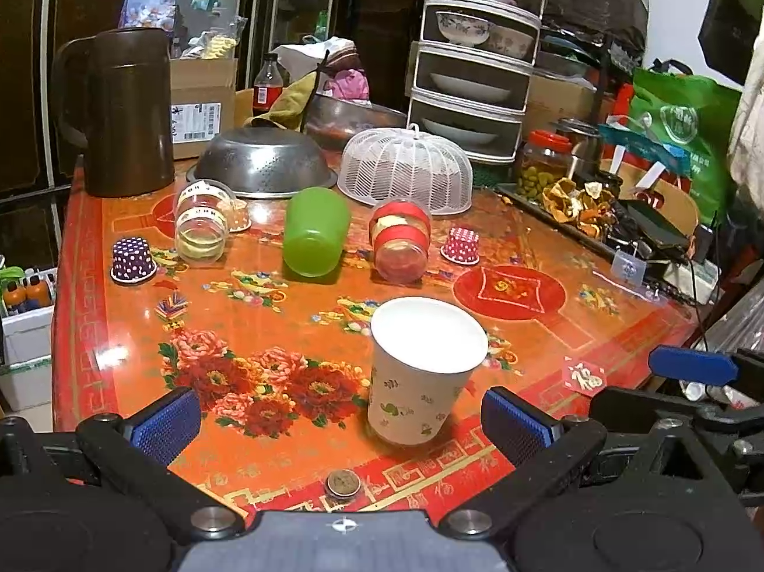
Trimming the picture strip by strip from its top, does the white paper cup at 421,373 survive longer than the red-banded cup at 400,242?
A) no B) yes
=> B) yes
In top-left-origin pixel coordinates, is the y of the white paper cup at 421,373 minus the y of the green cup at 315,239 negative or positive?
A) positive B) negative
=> A) positive
